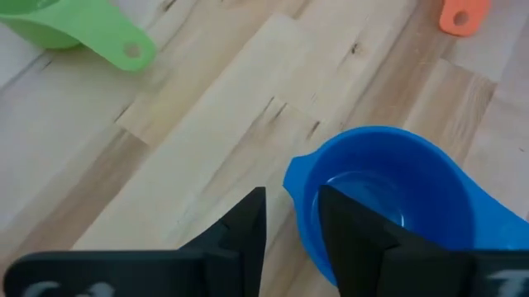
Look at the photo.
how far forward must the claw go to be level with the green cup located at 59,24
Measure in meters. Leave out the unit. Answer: 0.093
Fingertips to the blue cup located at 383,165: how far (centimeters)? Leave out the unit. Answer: 7.3
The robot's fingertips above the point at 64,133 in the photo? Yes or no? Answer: No
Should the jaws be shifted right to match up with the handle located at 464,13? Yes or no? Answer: Yes
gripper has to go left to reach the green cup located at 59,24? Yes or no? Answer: Yes
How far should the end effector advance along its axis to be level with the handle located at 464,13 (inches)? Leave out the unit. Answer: 5.4
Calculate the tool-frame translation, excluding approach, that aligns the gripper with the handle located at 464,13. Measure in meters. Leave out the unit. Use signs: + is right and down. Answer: [0.145, -0.086]
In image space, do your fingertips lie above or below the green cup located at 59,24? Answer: Below
